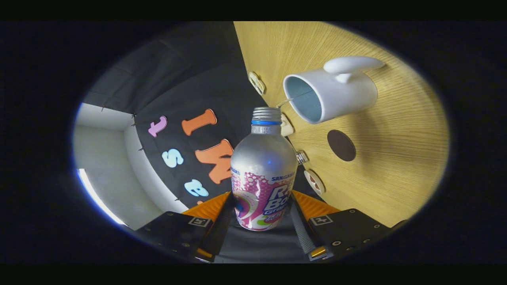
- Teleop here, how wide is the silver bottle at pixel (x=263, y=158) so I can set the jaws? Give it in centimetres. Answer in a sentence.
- The width across the silver bottle at pixel (x=263, y=158) works out to 5.6 centimetres.
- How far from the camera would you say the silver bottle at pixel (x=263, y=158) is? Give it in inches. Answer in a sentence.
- The camera is separated from the silver bottle at pixel (x=263, y=158) by 3.8 inches.
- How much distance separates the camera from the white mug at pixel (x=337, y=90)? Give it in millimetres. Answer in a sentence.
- The white mug at pixel (x=337, y=90) lies at roughly 72 millimetres from the camera.
